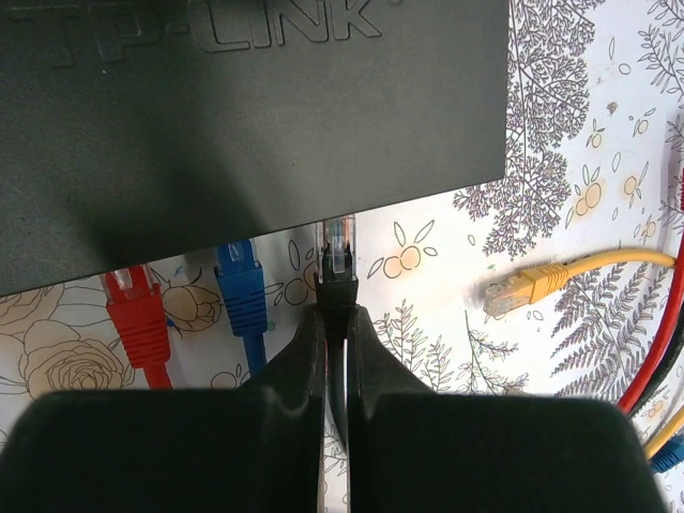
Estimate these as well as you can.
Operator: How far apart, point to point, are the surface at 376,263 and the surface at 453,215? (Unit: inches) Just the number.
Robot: 1.4
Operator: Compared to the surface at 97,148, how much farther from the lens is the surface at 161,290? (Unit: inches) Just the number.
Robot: 1.6
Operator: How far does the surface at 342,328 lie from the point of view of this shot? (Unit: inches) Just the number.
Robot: 5.3
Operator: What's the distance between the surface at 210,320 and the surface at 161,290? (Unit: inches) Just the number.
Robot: 0.7
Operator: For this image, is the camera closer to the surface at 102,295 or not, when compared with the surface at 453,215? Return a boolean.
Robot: true
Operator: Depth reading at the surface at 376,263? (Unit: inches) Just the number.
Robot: 6.2
